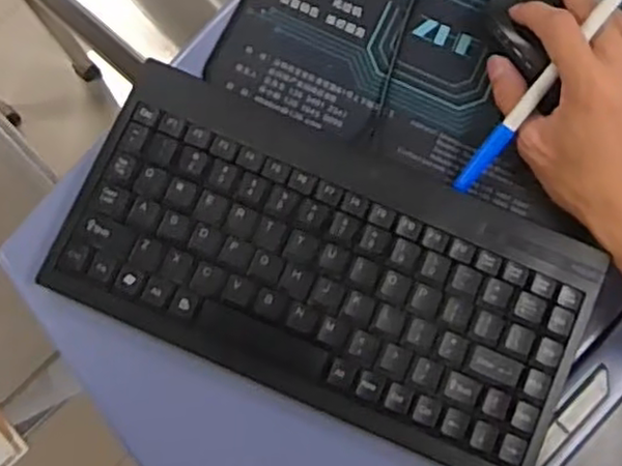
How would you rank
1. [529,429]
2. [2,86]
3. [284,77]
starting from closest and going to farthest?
[529,429]
[284,77]
[2,86]

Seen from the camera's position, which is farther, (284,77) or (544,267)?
(284,77)

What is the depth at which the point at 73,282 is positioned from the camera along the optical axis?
0.402 meters

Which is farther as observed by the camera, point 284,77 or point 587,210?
point 284,77

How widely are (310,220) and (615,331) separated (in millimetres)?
194

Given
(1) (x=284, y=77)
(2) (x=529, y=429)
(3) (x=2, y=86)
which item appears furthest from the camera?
(3) (x=2, y=86)

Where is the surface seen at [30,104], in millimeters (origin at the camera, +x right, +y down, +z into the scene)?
(-553, -255, 1413)

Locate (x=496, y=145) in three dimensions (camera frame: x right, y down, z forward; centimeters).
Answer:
(11.1, -5.3, 42.0)

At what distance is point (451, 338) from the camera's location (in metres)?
0.396

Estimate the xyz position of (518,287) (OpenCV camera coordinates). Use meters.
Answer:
(0.118, 0.031, 0.400)

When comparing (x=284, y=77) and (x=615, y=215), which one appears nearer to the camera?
(x=615, y=215)

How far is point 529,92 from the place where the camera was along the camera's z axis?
407 millimetres

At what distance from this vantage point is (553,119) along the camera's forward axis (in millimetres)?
400

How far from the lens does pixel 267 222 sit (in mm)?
407

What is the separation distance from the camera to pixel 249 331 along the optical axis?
398mm

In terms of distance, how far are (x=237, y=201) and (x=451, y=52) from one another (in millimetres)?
170

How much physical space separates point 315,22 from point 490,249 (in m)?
0.184

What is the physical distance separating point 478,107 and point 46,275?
0.913 feet

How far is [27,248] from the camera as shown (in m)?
0.420

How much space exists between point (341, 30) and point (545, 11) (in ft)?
0.420

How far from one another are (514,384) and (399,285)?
8.4 cm

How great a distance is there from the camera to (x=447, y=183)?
1.405ft

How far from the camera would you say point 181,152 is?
1.354 ft
